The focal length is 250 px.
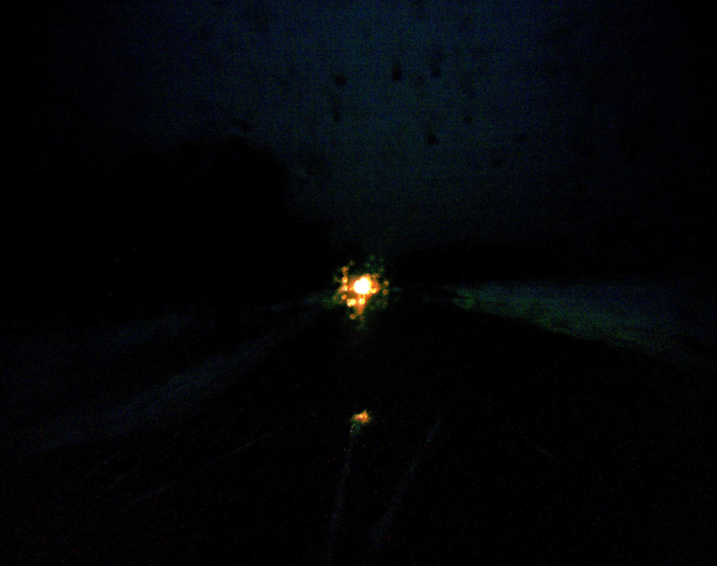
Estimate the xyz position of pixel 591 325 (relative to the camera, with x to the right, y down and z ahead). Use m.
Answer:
(8.75, 1.49, 9.51)

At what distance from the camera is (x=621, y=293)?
1627 cm

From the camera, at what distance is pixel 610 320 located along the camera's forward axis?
9931 mm

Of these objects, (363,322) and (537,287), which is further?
(537,287)

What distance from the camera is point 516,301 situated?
1733cm

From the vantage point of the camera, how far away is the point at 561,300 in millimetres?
14927

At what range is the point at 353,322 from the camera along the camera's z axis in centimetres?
1091

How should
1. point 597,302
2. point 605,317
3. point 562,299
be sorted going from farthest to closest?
point 562,299 → point 597,302 → point 605,317

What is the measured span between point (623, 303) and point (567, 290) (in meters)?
9.50

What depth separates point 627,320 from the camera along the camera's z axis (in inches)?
376

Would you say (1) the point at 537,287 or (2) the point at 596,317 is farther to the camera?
(1) the point at 537,287

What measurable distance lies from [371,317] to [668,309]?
12001 mm

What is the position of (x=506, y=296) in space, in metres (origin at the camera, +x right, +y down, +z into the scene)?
(11.63, 0.85, 19.92)

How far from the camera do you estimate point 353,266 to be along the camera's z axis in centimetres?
7673

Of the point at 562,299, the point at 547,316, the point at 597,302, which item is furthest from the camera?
the point at 562,299

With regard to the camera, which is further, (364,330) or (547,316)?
(547,316)

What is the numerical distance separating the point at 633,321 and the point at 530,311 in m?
4.20

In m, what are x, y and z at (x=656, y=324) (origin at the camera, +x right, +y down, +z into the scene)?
(10.10, 1.32, 8.57)

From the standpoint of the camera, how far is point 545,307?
14.1 m

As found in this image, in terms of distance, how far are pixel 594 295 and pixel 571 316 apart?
6.92 m

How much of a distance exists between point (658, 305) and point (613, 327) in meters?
4.56

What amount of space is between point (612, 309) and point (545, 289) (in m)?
12.6

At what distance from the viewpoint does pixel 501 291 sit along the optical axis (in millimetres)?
23564
